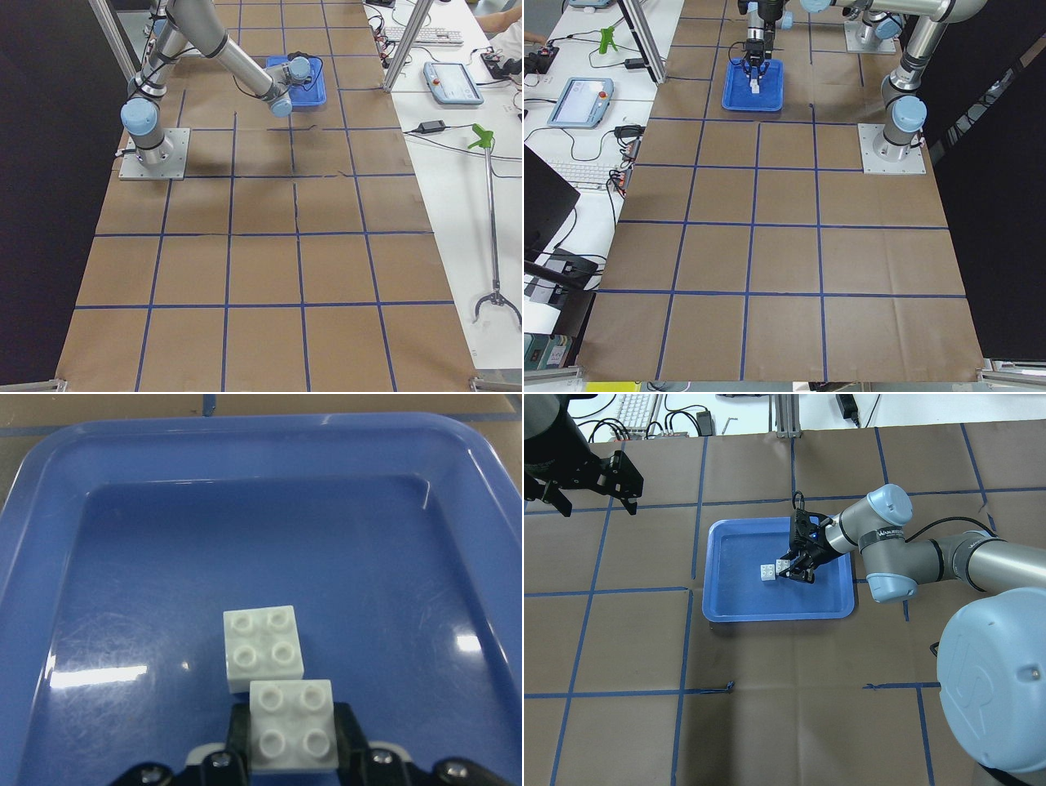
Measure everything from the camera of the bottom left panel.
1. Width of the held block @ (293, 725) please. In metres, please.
0.031 m
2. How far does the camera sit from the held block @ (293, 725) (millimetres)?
139 mm
